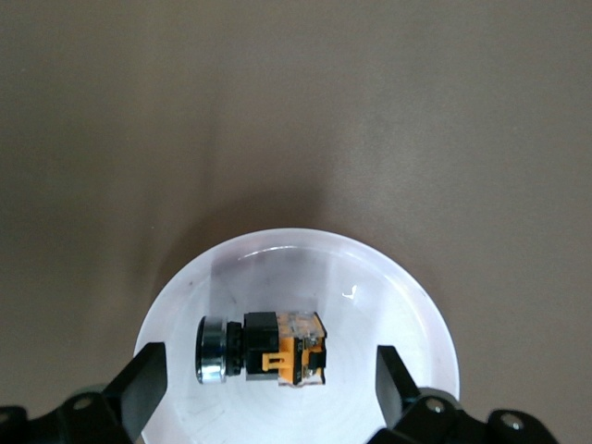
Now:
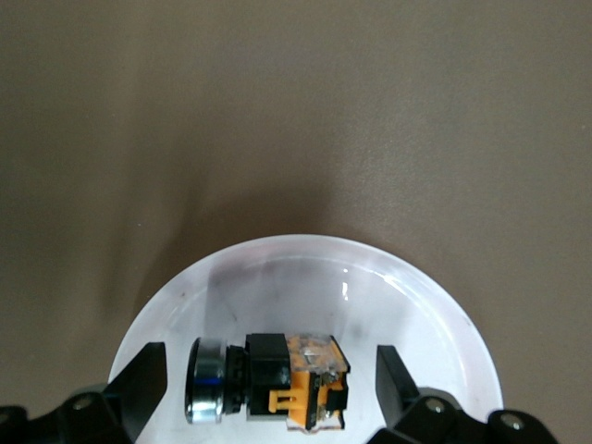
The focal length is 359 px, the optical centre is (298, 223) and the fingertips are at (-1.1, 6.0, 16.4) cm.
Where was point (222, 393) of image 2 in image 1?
[225, 358]
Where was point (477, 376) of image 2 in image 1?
[436, 342]
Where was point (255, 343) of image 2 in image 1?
[251, 320]
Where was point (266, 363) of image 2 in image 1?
[259, 333]
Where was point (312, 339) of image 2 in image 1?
[298, 315]
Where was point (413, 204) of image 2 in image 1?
[386, 199]
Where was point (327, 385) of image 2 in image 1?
[309, 348]
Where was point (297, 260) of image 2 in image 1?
[284, 250]
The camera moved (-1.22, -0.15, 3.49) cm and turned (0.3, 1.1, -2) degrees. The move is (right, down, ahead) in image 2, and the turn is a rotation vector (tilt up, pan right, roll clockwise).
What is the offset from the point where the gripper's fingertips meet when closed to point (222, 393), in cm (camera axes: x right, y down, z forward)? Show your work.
In image 1: (225, 358)
Lens distortion: small
Corrected for the turn = (225, 358) rotated by (-0.3, -1.1, 2) degrees = (213, 358)
Parallax in y = 358 - 393 = -35 px
Pixels from centre = 358 - 223 = 135 px
Depth = (focal length · move down - pixels from centre · move ahead) / parallax = (359 · (-0.15) - 135 · 3.49) / (-35) = (-53.85 - 471.15) / (-35) = -525 / (-35) = 15.0 cm
Right of the camera = (x - centre x) · depth / focal length = (222 - 298) · 15.0 / 359 = -3.2 cm
Down from the camera = (y - centre y) · depth / focal length = (393 - 223) · 15.0 / 359 = 7.1 cm
From the fingertips = (right, down, depth) - fingertips = (-3.2, 7.1, 15.0) - (-1.1, 6.0, 16.4) = (-2.1, 1.1, -1.4) cm
Between the fingers? maybe
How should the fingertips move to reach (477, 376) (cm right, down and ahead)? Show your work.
In image 1: (436, 342)
Lens distortion: small
Corrected for the turn = (436, 342) rotated by (-0.3, -1.1, 2) degrees = (424, 348)
Parallax in x = 424 - 477 = -53 px
Pixels from centre = 424 - 298 = 126 px
Depth = (focal length · move right - pixels from centre · move ahead) / parallax = (359 · (-1.22) - 126 · 3.49) / (-53) = (-437.98 - 439.74) / (-53) = -877.72 / (-53) = 16.6 cm
Right of the camera ≈ 8.4 cm
Down from the camera ≈ 7.2 cm
From the fingertips = (right, down, depth) - fingertips = (8.4, 7.2, 16.6) - (-1.1, 6.0, 16.4) = (9.5, 1.2, 0.2) cm
Between the fingers? no
